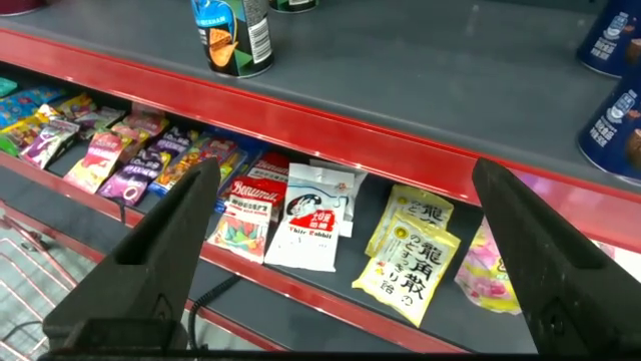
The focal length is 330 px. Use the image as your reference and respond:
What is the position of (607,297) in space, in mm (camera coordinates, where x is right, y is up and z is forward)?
(61, -24, 68)

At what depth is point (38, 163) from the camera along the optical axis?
0.837 m

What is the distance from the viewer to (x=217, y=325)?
1.003 m

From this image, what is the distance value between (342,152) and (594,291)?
0.221 metres

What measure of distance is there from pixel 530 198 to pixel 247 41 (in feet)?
0.843

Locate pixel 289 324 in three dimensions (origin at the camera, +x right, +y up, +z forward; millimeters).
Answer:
(-77, -409, 942)

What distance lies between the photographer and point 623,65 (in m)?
0.294

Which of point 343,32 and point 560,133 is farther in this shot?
point 343,32

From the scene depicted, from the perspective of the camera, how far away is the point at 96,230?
1.175m

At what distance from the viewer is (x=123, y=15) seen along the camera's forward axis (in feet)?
1.456

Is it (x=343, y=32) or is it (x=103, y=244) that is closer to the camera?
(x=343, y=32)

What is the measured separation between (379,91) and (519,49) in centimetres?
17.6

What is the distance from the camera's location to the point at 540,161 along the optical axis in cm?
23.1

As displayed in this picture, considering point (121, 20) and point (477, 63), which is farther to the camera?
point (121, 20)

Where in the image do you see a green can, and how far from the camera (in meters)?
(232, 37), 0.276 meters

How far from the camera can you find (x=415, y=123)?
0.258 m

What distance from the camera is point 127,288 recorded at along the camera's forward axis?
2.80 inches

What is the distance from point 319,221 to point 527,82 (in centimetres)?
44.2
